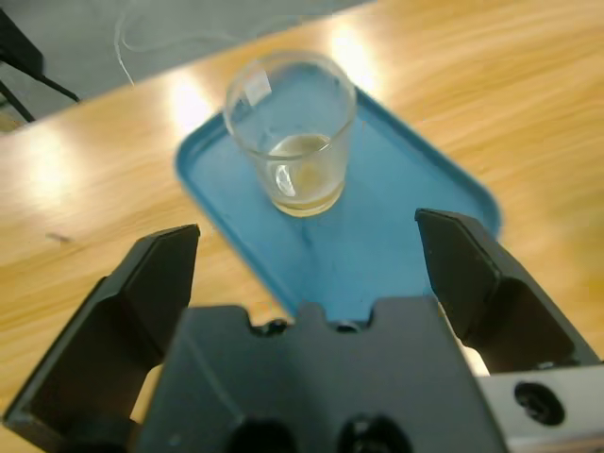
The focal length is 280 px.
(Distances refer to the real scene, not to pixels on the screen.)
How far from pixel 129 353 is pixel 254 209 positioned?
0.16 metres

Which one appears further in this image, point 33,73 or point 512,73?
point 33,73

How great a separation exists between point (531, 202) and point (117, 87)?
1.76 m

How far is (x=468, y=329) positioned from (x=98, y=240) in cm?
27.9

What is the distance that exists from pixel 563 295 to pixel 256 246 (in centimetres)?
22.0

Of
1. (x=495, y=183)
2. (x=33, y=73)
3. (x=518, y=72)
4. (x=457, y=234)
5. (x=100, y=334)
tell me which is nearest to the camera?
(x=100, y=334)

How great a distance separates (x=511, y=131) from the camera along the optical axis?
22.6cm

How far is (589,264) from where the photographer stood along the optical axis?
0.629 ft

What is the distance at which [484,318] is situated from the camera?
0.258ft

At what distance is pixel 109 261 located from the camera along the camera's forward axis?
9.16 inches

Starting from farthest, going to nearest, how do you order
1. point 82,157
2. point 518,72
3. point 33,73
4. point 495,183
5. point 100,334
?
point 33,73 → point 82,157 → point 518,72 → point 495,183 → point 100,334

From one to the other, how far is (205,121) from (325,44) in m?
0.14

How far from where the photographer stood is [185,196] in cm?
24.2

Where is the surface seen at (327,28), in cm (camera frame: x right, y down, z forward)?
(2.0, -21.5, 27.8)

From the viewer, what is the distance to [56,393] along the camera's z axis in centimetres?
5.4

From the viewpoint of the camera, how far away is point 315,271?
209 mm

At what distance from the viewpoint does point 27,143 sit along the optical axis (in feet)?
0.92

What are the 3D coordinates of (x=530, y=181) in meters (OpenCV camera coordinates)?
(0.170, -0.048, 0.213)

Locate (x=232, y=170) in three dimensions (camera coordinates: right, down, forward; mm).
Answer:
(-65, -64, 241)

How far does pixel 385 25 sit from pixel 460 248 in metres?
0.28

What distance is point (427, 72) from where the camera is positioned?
0.25 m

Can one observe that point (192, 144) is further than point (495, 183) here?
Yes

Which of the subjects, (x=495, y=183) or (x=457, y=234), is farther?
(x=495, y=183)
